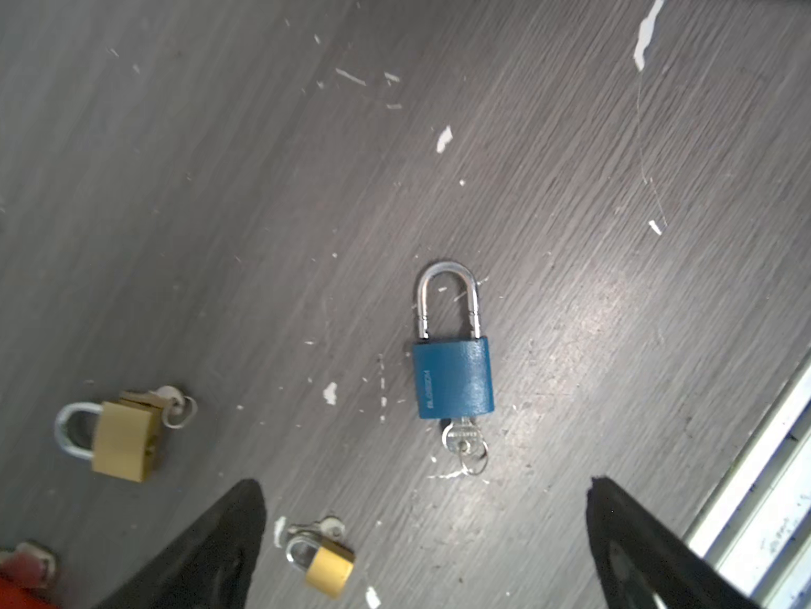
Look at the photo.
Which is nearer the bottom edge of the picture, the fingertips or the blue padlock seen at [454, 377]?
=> The fingertips are closer to the bottom edge than the blue padlock seen at [454, 377].
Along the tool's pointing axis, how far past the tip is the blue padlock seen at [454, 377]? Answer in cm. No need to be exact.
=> Looks like 8 cm.
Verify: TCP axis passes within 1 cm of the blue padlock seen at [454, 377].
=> No.
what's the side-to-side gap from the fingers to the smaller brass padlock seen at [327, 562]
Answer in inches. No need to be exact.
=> Maybe 2 in left.
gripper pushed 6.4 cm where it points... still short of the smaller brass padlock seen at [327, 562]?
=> No.
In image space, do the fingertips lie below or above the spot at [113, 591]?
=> In the picture, the fingertips are above the spot at [113, 591].
